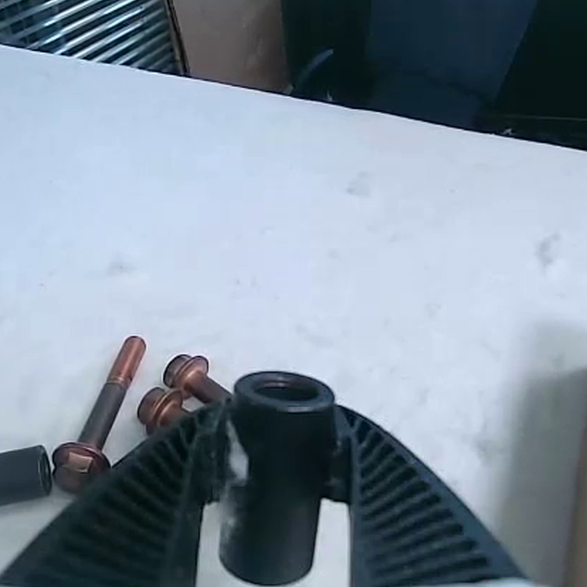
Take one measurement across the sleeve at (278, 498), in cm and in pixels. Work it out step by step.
True size ≈ 4.4 cm
Opposite edges: (273, 585), (287, 373)
Size in the image = √((287 − 273)² + (585 − 373)²) = 212 px
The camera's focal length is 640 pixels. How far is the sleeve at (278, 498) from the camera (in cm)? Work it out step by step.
Depth = focal length × true size / size in the image = 640 × 4.4 / 212 = 13.3 cm
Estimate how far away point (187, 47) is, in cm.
145.2
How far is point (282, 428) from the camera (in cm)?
12.3
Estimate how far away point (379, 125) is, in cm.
43.9
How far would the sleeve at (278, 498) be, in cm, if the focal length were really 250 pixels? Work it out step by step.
Depth = focal length × true size / size in the image = 250 × 4.4 / 212 = 5.2 cm
